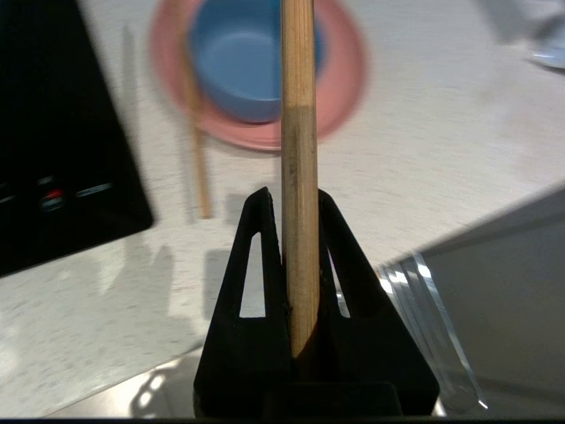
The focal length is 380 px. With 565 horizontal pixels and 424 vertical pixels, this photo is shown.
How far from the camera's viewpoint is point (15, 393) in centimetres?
25.0

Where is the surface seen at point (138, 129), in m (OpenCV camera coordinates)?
(-0.125, -0.071, 0.322)

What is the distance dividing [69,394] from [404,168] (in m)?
0.33

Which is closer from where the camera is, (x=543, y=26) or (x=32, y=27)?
(x=32, y=27)

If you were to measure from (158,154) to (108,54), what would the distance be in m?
0.10

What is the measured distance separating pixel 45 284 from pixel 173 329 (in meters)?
0.10

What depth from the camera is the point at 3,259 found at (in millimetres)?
266

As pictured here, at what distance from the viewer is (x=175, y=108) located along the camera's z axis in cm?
33.4

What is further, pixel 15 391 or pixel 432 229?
pixel 432 229

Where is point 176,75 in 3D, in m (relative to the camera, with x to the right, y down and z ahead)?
(-0.092, -0.116, 0.322)

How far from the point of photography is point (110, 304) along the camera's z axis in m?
0.28

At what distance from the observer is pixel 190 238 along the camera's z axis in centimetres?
30.7

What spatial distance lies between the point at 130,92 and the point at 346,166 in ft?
0.66

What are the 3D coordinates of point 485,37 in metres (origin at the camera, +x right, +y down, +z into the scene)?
(0.219, -0.189, 0.435)

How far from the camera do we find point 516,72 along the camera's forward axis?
1.413ft

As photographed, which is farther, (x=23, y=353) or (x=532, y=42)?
(x=532, y=42)

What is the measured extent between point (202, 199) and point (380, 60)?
0.23 m

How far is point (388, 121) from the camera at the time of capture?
1.221 ft

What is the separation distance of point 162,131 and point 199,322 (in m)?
0.16

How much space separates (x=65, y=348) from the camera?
0.867ft

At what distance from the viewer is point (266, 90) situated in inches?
13.18
